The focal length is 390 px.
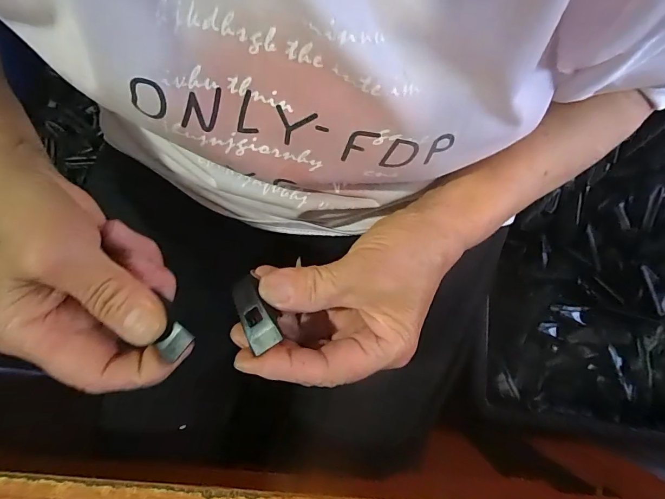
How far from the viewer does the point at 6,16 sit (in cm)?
19.2

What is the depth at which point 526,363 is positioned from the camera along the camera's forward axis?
50.9cm

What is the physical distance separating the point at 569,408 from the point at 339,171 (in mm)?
467

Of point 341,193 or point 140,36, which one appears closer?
point 140,36

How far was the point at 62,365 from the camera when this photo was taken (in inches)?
6.82

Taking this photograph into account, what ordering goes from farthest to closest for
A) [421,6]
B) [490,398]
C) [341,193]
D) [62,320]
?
[490,398], [341,193], [62,320], [421,6]

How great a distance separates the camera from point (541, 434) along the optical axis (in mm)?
487

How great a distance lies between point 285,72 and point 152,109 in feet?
0.241

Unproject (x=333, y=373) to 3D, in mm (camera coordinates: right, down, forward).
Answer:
(0, 64, 199)

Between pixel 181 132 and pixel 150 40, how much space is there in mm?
50

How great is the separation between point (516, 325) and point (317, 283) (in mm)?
416

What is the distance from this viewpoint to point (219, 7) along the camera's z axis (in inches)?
6.66

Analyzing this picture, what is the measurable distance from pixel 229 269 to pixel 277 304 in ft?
0.655

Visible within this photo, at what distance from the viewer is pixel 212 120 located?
208 mm

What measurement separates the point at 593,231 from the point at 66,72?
0.574 metres

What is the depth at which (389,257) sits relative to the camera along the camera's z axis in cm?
20.7

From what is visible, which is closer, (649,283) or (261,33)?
(261,33)

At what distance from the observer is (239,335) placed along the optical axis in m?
0.205

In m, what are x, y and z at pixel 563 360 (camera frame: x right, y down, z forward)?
(0.300, 0.144, 0.504)

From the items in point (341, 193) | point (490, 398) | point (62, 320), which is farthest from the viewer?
point (490, 398)

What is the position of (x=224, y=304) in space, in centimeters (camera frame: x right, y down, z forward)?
(-10.4, 5.3, 37.4)

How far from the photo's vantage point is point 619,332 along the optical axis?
49.8 cm

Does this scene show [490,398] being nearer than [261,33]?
No
